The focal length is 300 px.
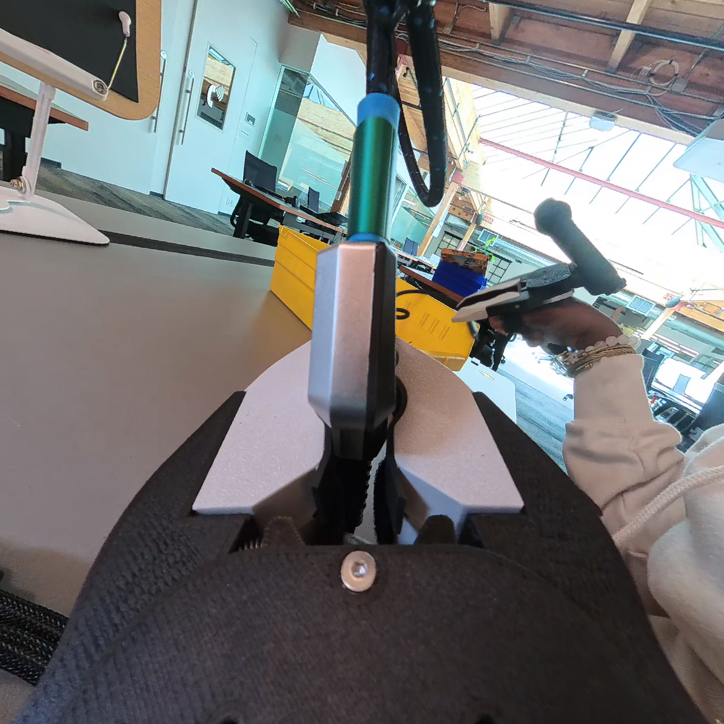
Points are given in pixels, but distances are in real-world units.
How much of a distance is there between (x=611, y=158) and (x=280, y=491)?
21.912 ft

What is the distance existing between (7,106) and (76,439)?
170.9cm

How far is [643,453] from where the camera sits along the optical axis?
295 millimetres

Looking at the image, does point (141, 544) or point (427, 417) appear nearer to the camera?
point (141, 544)

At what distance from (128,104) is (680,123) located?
4.724m

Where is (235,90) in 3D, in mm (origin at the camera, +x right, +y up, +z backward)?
(-1813, 3905, -4365)

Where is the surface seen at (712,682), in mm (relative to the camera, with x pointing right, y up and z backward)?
(185, -169, -161)

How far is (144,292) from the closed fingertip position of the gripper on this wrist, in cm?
29.5

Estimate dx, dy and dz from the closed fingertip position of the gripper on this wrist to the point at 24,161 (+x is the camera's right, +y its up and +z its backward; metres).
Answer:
(-1.515, 0.892, -1.220)

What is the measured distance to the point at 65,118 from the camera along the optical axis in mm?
1163

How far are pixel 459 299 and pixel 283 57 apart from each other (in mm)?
5401

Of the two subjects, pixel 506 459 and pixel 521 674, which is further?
pixel 506 459

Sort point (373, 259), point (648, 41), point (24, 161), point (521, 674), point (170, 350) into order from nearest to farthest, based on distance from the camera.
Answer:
point (521, 674), point (373, 259), point (170, 350), point (24, 161), point (648, 41)

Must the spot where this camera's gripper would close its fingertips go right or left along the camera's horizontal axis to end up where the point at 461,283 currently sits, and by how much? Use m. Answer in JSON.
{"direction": "right", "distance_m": 0.584}

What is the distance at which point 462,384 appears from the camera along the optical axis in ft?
0.316

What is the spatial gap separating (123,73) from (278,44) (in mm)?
6097

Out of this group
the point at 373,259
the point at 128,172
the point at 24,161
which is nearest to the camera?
the point at 373,259

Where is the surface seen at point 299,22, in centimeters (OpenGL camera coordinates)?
(-87.7, 479.8, -429.7)

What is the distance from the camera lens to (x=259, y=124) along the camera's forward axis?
491.0cm

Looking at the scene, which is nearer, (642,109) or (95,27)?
(95,27)

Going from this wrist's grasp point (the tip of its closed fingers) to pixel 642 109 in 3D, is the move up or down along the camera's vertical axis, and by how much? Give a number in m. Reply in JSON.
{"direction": "up", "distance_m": 2.552}

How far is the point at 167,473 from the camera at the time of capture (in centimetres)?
7.0

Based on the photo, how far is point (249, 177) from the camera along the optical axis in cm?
281.9

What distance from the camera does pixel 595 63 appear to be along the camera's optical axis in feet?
10.279

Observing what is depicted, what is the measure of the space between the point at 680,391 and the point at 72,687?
197.99 inches

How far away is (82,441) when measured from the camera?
0.156 metres

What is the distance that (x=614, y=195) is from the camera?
16.311 feet
